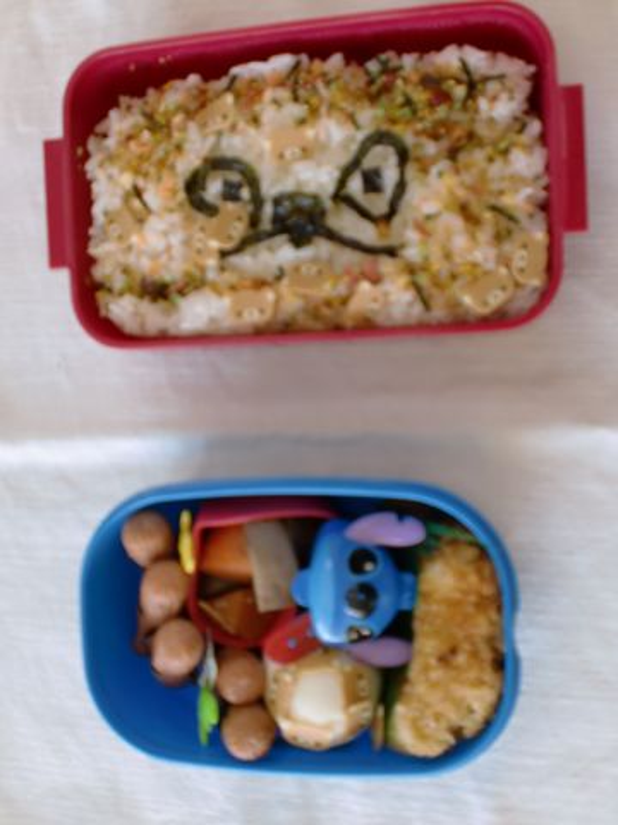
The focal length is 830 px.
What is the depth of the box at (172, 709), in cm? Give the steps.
Edge pixels: (80, 618), (516, 618)
Real span: about 16.6 cm
Span in pixels = 516 - 80 = 436 px
Distance = focal length * real span / span in pixels = 830 * 16.6 / 436 = 31.6 cm
